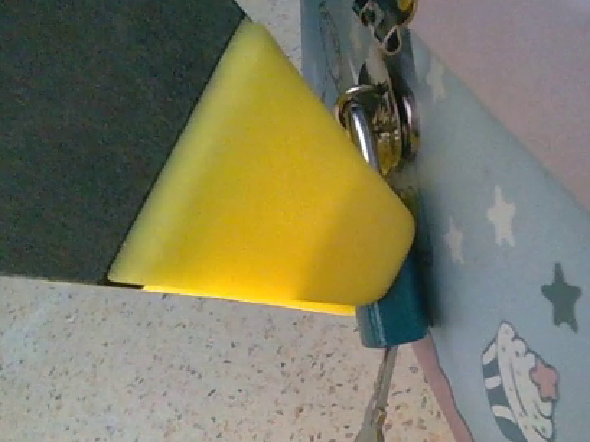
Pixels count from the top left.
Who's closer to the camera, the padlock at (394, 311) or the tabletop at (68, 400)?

That would be the padlock.

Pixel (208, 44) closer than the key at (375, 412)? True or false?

True

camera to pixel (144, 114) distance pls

Estimated at 6.5 cm.

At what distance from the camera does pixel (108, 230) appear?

The depth is 6.5 cm.

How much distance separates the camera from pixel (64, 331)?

Close to 32.7 cm.

